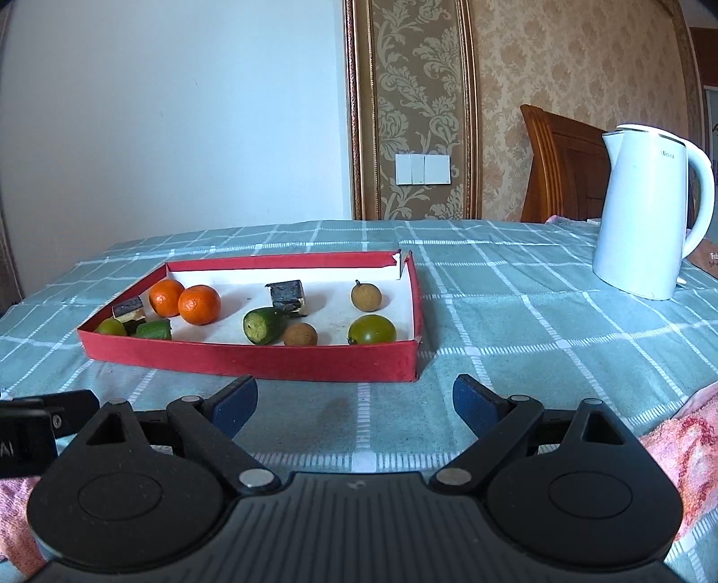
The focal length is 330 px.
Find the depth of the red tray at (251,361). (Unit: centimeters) ~22.7 centimeters.
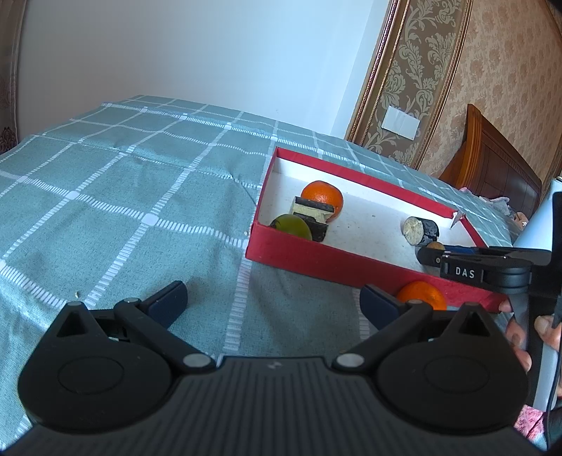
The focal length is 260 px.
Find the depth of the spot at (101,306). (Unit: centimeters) ~12.5 centimeters.
